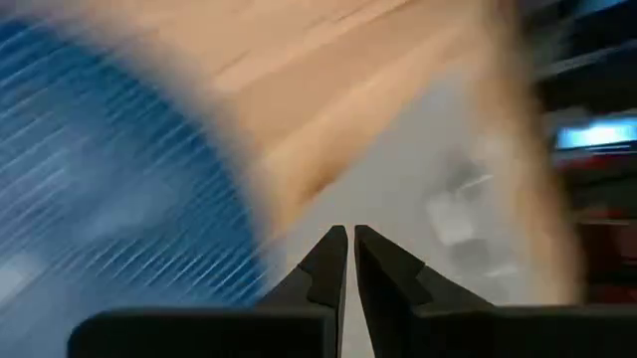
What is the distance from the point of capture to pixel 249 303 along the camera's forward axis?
0.196m

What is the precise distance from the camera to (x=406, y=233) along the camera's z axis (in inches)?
12.14

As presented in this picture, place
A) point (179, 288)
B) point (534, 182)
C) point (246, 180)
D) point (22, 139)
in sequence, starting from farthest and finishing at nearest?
point (534, 182), point (246, 180), point (179, 288), point (22, 139)

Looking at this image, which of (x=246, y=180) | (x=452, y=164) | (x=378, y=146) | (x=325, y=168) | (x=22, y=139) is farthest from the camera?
(x=452, y=164)

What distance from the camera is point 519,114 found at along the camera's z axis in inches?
20.44

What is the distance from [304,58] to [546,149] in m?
0.520

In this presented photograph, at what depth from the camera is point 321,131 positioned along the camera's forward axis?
248 millimetres

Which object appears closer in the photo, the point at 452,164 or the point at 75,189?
the point at 75,189

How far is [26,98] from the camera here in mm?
137

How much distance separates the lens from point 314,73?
0.811 feet

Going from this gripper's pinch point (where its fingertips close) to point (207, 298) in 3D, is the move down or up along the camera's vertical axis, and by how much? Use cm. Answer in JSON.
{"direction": "down", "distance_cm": 4.6}

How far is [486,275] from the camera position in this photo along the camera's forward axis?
1.301 ft

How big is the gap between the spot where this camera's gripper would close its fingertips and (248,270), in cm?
11.0

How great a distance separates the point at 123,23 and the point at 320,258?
0.167 metres

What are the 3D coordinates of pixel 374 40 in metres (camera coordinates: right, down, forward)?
(0.050, -0.134, 0.302)

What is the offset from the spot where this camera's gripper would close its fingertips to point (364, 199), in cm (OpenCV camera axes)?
(2.7, -0.5, 16.4)

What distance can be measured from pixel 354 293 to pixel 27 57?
0.239m

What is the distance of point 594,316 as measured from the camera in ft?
0.113

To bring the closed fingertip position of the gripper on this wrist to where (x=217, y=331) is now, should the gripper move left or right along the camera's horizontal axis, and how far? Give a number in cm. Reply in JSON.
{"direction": "left", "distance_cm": 2.1}

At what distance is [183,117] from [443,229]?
28.6 centimetres

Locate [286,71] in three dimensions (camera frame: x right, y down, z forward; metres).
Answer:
(-0.025, -0.080, 0.230)

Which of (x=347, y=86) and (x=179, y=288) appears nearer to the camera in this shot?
(x=179, y=288)

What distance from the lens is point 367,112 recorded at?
28.7 cm

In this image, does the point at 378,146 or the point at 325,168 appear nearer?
the point at 325,168

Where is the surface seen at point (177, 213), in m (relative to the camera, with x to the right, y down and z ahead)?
(-0.078, 0.016, 0.174)

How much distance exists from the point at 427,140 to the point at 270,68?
20.0 centimetres

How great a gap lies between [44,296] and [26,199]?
42 mm
